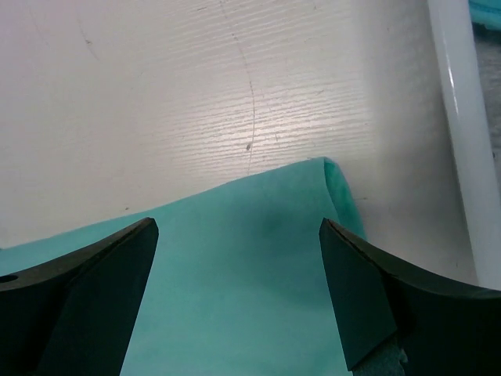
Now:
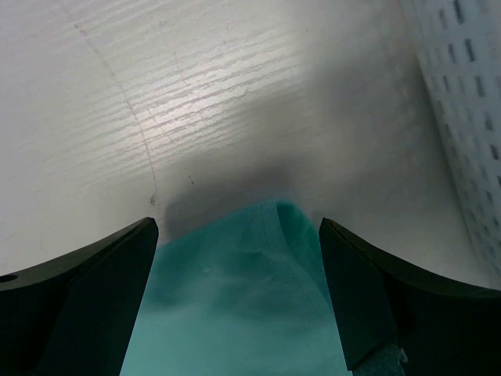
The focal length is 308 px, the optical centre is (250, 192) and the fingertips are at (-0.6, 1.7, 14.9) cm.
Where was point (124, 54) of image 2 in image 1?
[255, 54]
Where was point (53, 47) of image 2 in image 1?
[216, 44]
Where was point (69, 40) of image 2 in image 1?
[226, 41]
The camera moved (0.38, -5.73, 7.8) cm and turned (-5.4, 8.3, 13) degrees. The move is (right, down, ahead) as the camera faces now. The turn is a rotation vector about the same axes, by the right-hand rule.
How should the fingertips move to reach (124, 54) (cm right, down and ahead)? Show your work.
Same point in image 1: (255, 54)
Lens distortion: small
Corrected for the turn = (255, 54) rotated by (5.4, -8.3, -13) degrees = (173, 23)
Disparity in x = 173 - 124 = 49 px
Pixels from centre = 173 - 250 = -77 px
Depth = (focal length * move right - pixels from centre * move ahead) / disparity = (308 * 0.38 - (-77) * 7.8) / 49 = (117.04 - (-600.6)) / 49 = 717.64 / 49 = 14.6 cm
Right of the camera = (x - centre x) * depth / focal length = (124 - 250) * 14.6 / 308 = -6.0 cm
Down from the camera = (y - centre y) * depth / focal length = (54 - 192) * 14.6 / 308 = -6.5 cm
Offset = (right, down, depth) - fingertips = (-6.0, -6.5, 14.6) - (-0.6, 1.7, 14.9) = (-5.4, -8.2, -0.3) cm
Between the fingers? no
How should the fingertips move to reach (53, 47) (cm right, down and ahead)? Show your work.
Same point in image 1: (216, 44)
Lens distortion: small
Corrected for the turn = (216, 44) rotated by (5.4, -8.3, -13) degrees = (128, 18)
Disparity in x = 128 - 53 = 75 px
Pixels from centre = 128 - 250 = -122 px
Depth = (focal length * move right - pixels from centre * move ahead) / disparity = (308 * 0.38 - (-122) * 7.8) / 75 = (117.04 - (-951.6)) / 75 = 1068.64 / 75 = 14.2 cm
Right of the camera ~ -9.2 cm
Down from the camera ~ -6.9 cm
Offset = (right, down, depth) - fingertips = (-9.2, -6.9, 14.2) - (-0.6, 1.7, 14.9) = (-8.6, -8.6, -0.7) cm
Between the fingers? no
